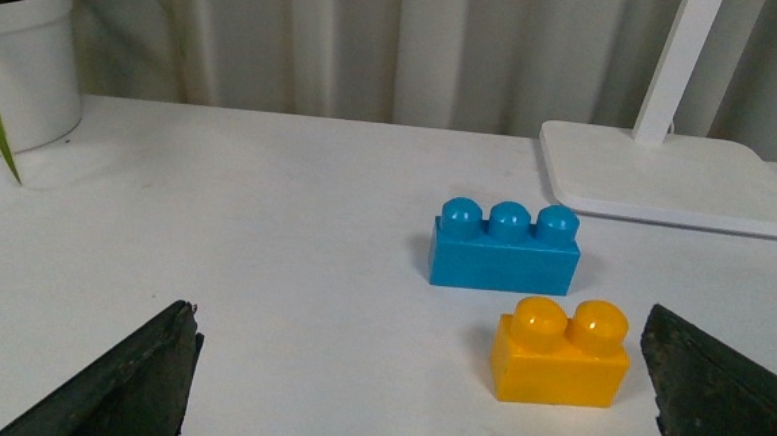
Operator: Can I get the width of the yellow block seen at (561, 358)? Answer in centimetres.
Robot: I'd say 7.1 centimetres.
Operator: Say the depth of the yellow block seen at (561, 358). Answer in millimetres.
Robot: 284 millimetres.
